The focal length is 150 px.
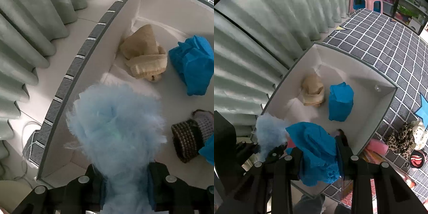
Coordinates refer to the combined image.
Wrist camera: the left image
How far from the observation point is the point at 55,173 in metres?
0.138

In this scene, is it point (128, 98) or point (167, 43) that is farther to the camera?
point (167, 43)

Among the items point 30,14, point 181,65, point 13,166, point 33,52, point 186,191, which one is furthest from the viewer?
point 13,166

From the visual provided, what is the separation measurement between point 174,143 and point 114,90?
151mm

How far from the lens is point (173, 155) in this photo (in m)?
0.191

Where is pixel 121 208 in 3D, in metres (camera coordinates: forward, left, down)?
(0.068, -0.007, 0.057)

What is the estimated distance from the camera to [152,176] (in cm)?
7.6

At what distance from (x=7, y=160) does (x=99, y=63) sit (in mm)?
1032

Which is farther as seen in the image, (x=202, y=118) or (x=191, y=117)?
(x=191, y=117)

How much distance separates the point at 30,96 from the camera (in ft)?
2.756

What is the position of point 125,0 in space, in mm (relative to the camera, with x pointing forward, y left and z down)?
(138, -17, -126)

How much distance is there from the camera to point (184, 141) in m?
0.156

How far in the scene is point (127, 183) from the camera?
7.5 centimetres

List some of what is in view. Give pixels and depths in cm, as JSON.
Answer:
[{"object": "folded blue cloth", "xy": [195, 64], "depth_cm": 15.3}]

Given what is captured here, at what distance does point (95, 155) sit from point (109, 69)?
163 mm

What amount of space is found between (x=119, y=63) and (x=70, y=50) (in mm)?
741

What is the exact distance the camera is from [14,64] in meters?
0.622

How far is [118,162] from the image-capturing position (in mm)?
77
